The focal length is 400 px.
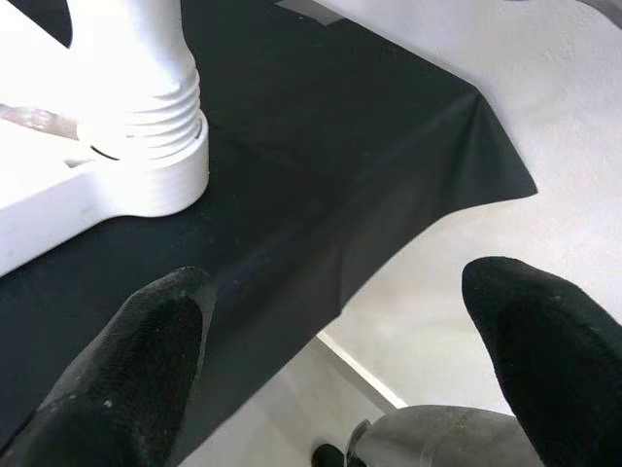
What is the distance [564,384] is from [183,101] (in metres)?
0.179

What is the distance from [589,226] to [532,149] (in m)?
0.091

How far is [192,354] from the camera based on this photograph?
83mm

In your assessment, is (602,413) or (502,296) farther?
(502,296)

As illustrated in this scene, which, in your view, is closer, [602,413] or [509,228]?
[602,413]

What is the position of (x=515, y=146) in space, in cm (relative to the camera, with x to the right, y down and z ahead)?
(18.6, -8.4, 37.5)

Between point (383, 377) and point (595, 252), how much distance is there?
1.691ft

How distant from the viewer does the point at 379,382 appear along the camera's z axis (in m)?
0.818

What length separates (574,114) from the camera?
331 mm

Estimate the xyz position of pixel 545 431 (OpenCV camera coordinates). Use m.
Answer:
(0.041, 0.035, 0.072)

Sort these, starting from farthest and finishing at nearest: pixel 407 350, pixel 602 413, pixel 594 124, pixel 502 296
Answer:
pixel 407 350, pixel 594 124, pixel 502 296, pixel 602 413

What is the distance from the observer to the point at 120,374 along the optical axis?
61 mm

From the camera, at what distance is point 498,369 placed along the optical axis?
8.7 cm

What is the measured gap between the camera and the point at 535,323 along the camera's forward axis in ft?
0.248

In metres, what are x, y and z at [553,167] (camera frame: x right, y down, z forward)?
(0.215, -0.062, 0.365)

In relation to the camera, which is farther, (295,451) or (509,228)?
(295,451)

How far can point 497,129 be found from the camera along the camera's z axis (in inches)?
14.23

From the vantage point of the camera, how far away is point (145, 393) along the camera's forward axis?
0.064m

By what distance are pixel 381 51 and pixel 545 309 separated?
0.369m

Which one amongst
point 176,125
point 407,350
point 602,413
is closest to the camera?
point 602,413

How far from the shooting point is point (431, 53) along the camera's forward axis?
373 millimetres

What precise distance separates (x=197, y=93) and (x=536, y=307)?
0.177m

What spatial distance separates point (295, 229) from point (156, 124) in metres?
0.100
